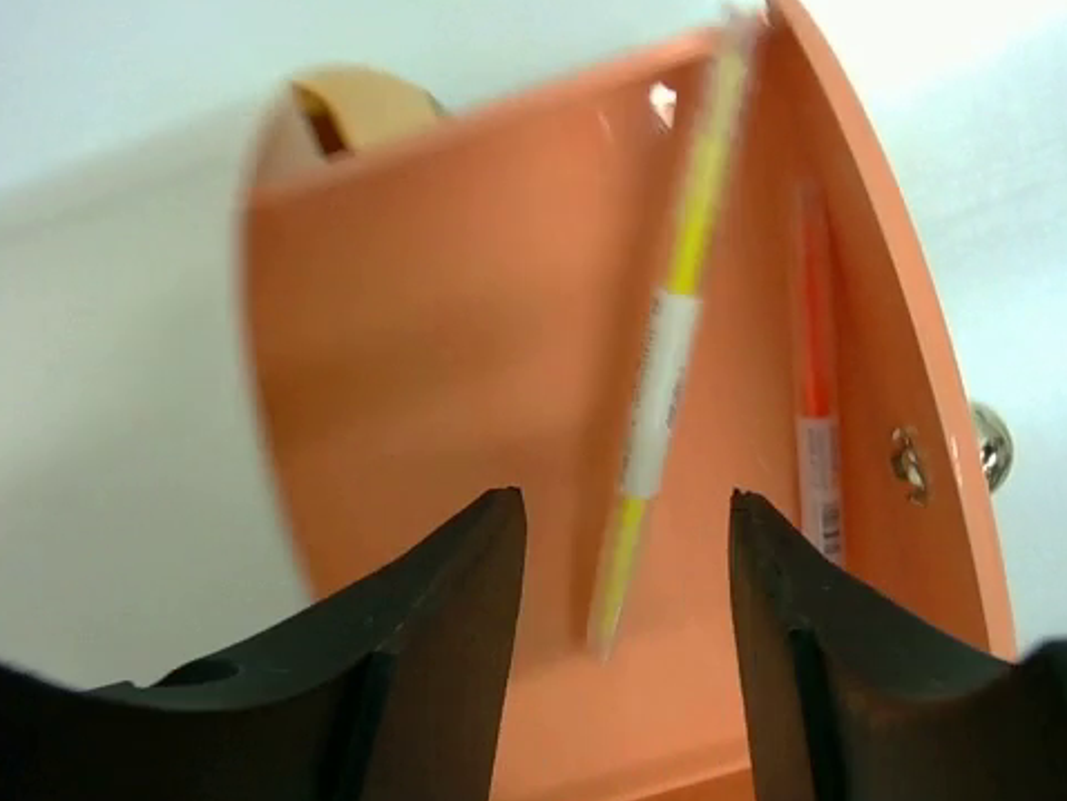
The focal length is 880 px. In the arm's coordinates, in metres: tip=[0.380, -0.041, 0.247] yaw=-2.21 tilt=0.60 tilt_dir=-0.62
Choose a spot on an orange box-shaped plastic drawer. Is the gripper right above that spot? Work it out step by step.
Orange box-shaped plastic drawer: at (454, 280)
Spot straight below the gripper: (626, 444)
Gap right in the image ≈ -0.037 m
Gap up in the image ≈ 0.033 m
Image right, in the arm's axes = (cos(yaw), sin(yaw)) = (cos(-2.21), sin(-2.21)) = (-0.597, -0.803)
Image up, in the arm's axes = (-sin(yaw), cos(yaw)) = (0.803, -0.597)
Move = gap right * image right + gap up * image up = -0.037 * (-0.597, -0.803) + 0.033 * (0.803, -0.597) = (0.049, 0.010) m
Target = tip + move = (0.380, -0.041) + (0.049, 0.010) = (0.429, -0.031) m
Length of the move = sqrt(0.049^2 + 0.010^2) = 0.050 m
Lined up (within 0.02 m)? 0.050 >= 0.02, so no
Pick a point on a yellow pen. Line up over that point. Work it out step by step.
Yellow pen: at (717, 123)
Spot straight below the gripper: (626, 444)
Gap right in the image ≈ 0.018 m
Gap up in the image ≈ 0.065 m
Image right, in the arm's axes = (cos(yaw), sin(yaw)) = (cos(-2.21), sin(-2.21)) = (-0.597, -0.803)
Image up, in the arm's axes = (-sin(yaw), cos(yaw)) = (0.803, -0.597)
Move = gap right * image right + gap up * image up = 0.018 * (-0.597, -0.803) + 0.065 * (0.803, -0.597) = (0.041, -0.053) m
Target = tip + move = (0.380, -0.041) + (0.041, -0.053) = (0.421, -0.094) m
Length of the move = sqrt(0.041^2 + (-0.053)^2) = 0.067 m
Lined up already (within 0.02 m)? 0.067 >= 0.02, so no
